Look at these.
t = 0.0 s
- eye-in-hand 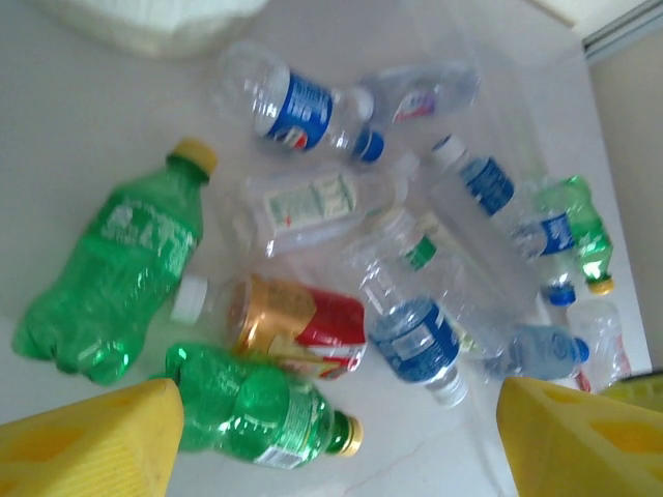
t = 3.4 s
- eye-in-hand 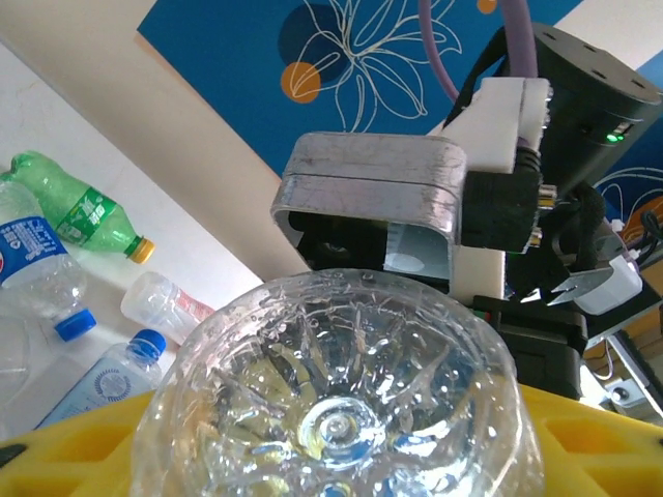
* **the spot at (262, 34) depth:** 600 mm
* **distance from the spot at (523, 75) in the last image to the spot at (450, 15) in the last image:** 457 mm
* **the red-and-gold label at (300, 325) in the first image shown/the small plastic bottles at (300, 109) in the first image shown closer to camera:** the red-and-gold label
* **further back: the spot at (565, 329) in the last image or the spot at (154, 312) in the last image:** the spot at (154, 312) in the last image
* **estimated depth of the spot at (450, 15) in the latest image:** 520 mm
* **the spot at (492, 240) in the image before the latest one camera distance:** 407 mm
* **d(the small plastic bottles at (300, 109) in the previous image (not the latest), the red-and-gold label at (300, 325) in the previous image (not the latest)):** 162 mm
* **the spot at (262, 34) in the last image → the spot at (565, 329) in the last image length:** 609 mm
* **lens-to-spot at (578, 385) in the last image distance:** 110 mm
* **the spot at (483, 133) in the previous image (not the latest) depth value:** 524 mm
